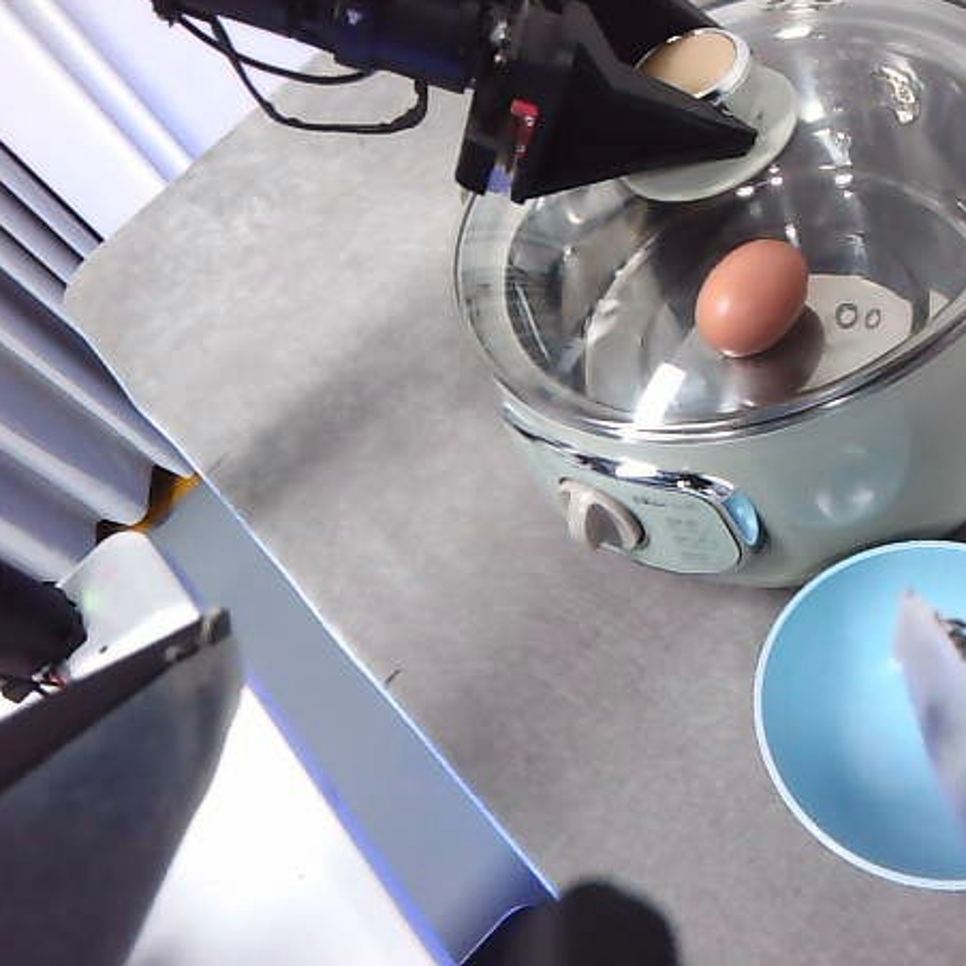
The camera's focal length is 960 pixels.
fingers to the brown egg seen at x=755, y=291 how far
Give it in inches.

12 inches.

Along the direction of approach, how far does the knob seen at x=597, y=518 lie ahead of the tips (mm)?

225 millimeters.

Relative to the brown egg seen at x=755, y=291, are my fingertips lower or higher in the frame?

Lower.

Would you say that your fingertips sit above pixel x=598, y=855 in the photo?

Yes.

